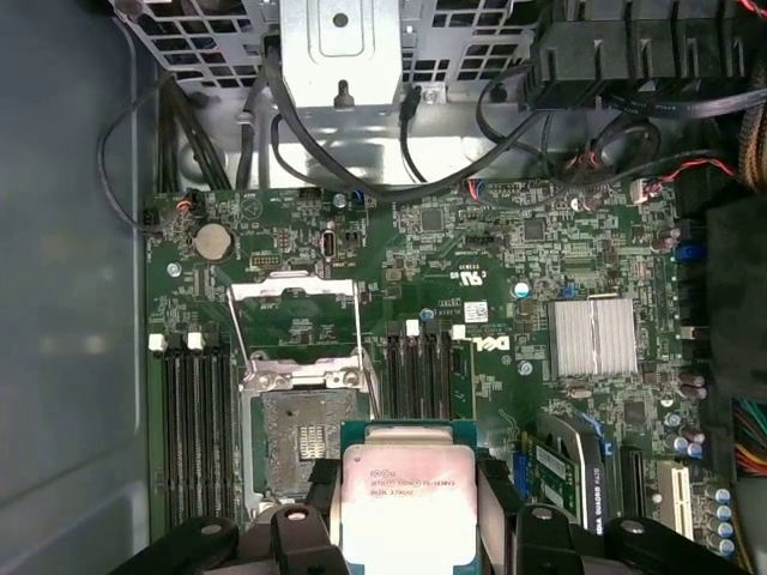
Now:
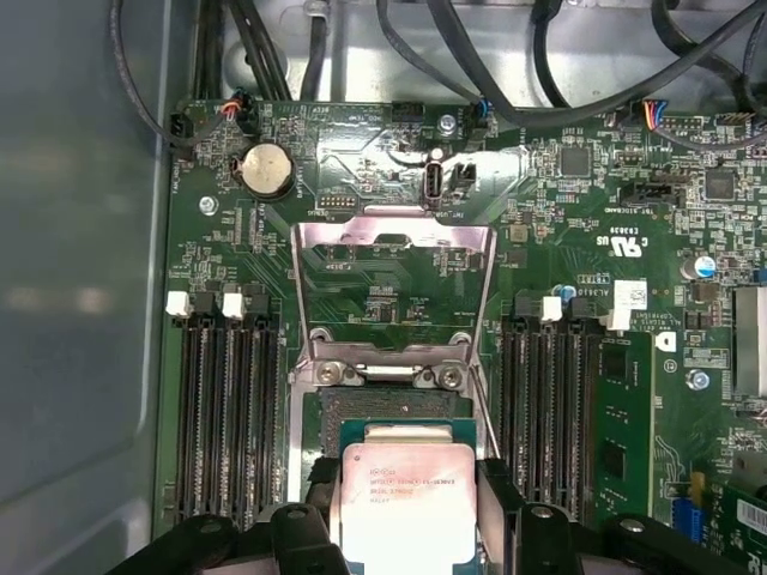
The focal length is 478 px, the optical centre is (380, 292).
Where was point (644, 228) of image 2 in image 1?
[483, 264]
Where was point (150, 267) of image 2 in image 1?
[135, 316]
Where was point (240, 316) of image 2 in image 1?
[200, 348]
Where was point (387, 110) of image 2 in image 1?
[296, 193]
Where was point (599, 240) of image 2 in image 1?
[452, 275]
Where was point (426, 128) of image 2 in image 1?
[325, 204]
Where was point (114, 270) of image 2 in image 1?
[111, 324]
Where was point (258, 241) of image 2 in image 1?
[211, 292]
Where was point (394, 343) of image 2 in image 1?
[311, 357]
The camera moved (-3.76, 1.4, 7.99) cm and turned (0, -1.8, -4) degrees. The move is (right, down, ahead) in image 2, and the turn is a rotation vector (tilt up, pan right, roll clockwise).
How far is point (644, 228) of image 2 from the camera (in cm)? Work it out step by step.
In image 1: (483, 264)
Lens distortion: small
Corrected for the turn = (483, 264) rotated by (0, 1.8, 4) degrees = (501, 272)
Disparity in x = 501 - 644 = -143 px
Pixels from centre = 501 - 380 = 121 px
Depth = (focal length × move right - pixels from centre × move ahead) / disparity = (478 × (-3.76) - 121 × 7.99) / (-143) = (-1797.28 - 966.79) / (-143) = -2764.07 / (-143) = 19.3 cm
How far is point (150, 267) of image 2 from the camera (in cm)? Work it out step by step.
In image 1: (135, 316)
Lens distortion: small
Corrected for the turn = (135, 316) rotated by (0, 1.8, 4) degrees = (153, 299)
Disparity in y = 299 - 267 = 32 px
Pixels from centre = 299 - 292 = 7 px
Depth = (focal length × move down - pixels from centre × move ahead) / disparity = (478 × 1.4 - 7 × 7.99) / 32 = (669.2 - 55.93) / 32 = 613.27 / 32 = 19.2 cm
